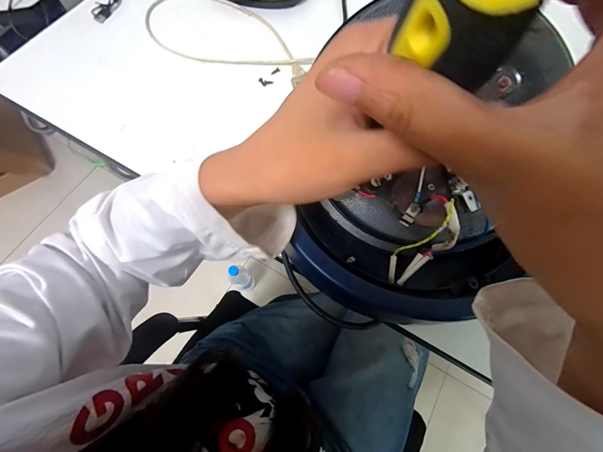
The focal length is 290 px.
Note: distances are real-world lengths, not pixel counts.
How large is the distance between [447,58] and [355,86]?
2.2 cm

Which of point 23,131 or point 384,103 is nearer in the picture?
point 384,103

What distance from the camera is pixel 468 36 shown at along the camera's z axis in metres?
0.062

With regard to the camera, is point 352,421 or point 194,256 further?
point 352,421

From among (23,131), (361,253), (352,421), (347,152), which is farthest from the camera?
(23,131)

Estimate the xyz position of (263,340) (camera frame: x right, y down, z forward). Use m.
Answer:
(-0.061, 0.182, 0.454)

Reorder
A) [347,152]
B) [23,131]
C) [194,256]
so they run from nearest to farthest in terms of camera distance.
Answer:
[347,152]
[194,256]
[23,131]

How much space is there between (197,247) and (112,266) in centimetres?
6.9

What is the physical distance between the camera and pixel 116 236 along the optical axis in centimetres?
22.7

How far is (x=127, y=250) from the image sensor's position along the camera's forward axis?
0.229m

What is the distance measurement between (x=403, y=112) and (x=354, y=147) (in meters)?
0.033

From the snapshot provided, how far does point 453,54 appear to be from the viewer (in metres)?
0.067

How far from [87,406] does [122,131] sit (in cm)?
33.6

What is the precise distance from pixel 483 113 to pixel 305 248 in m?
0.194

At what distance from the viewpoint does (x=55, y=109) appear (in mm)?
404

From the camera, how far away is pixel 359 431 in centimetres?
38.8

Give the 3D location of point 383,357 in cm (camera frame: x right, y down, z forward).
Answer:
(12.1, 19.5, 42.4)

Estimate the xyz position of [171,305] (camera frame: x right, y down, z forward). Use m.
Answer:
(-0.359, 0.219, 0.785)

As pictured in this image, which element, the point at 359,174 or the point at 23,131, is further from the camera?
the point at 23,131

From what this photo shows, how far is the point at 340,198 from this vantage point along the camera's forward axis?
29.0cm

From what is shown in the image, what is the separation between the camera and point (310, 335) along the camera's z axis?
48.2 centimetres

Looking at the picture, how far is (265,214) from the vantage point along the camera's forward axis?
0.272 meters

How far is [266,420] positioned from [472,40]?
358mm
